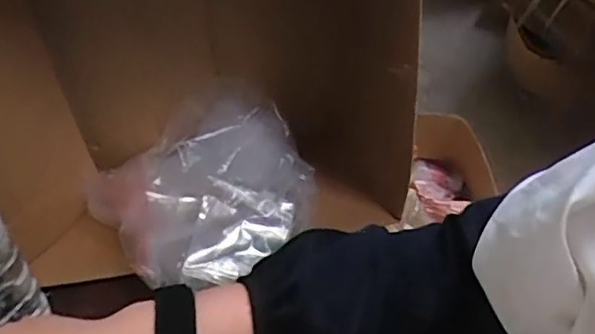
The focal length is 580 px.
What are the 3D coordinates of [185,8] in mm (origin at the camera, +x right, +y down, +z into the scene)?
(-92, -131, 473)

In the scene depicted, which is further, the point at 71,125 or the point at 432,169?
the point at 432,169

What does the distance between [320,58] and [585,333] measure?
0.875 ft

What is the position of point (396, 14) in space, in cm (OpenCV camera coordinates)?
(5.8, -9.0, 33.9)

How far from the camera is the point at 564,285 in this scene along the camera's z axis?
0.837ft

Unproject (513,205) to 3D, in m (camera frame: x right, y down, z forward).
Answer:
(0.116, 0.021, 0.310)

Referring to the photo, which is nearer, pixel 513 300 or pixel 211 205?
pixel 513 300

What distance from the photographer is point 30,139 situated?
0.44 m

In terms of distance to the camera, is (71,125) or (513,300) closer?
(513,300)

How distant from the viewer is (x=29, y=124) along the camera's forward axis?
17.12 inches

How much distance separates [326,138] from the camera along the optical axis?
51.8cm

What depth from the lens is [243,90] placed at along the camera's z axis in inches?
19.70

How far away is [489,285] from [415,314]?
0.07 m

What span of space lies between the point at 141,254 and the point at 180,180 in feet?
0.22

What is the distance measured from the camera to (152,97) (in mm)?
510

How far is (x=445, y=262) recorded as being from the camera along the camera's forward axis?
13.19 inches

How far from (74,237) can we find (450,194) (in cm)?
139.3

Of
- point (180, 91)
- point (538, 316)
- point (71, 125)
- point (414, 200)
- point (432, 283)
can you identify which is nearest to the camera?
point (538, 316)

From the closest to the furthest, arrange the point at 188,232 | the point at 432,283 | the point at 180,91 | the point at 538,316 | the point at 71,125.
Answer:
the point at 538,316
the point at 432,283
the point at 188,232
the point at 71,125
the point at 180,91

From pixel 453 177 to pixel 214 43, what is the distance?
130.7 centimetres

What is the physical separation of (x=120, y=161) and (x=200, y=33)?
0.445ft

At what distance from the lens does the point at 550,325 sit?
26.8cm

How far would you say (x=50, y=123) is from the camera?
44.7cm
